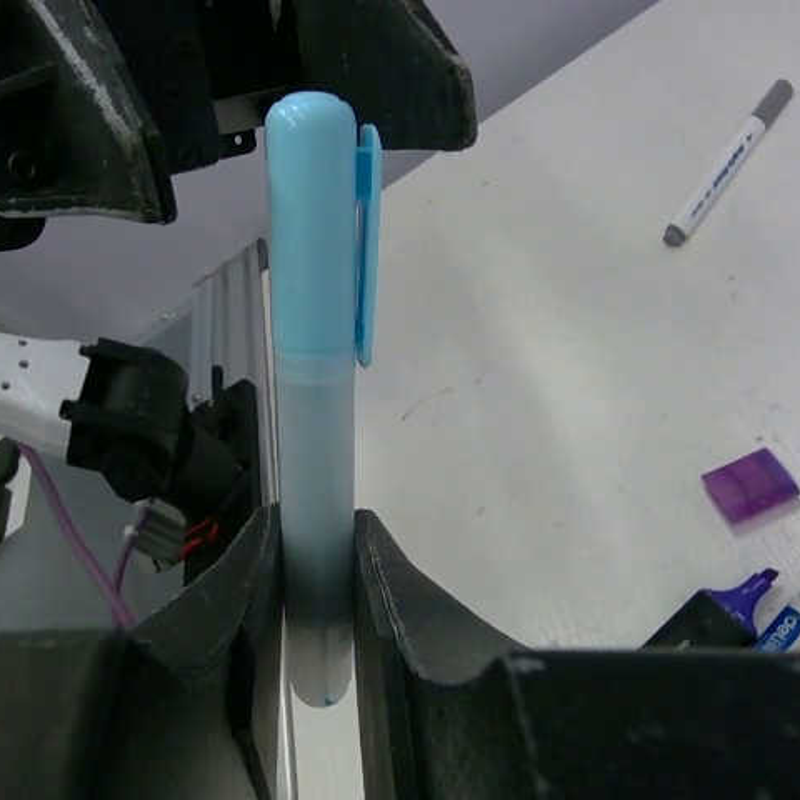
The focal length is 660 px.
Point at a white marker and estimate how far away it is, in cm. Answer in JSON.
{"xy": [775, 99], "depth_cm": 39.2}
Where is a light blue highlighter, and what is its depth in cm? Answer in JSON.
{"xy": [324, 174], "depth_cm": 9.3}
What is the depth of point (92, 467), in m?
0.42
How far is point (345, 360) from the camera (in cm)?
10.4
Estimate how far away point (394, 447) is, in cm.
44.7
